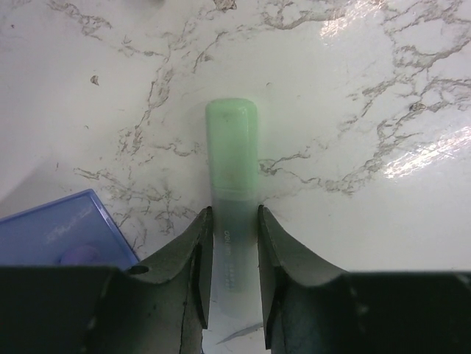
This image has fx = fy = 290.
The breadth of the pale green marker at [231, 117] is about 0.02 m.
